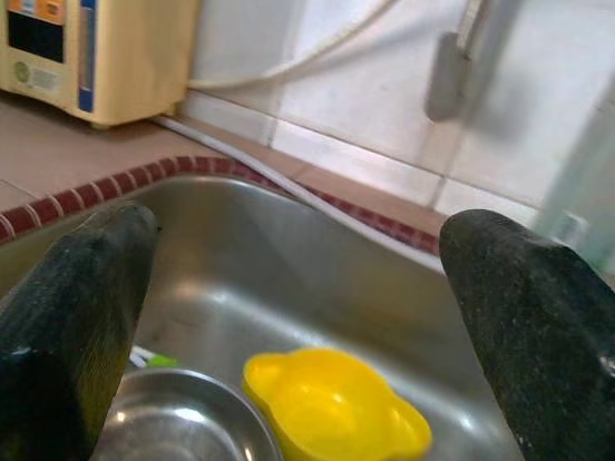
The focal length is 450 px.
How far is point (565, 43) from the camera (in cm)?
37.2
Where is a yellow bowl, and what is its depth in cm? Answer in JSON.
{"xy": [332, 412], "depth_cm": 35.4}
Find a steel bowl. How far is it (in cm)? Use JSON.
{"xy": [179, 428], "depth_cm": 33.2}
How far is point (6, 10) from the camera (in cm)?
39.8
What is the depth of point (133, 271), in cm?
8.2
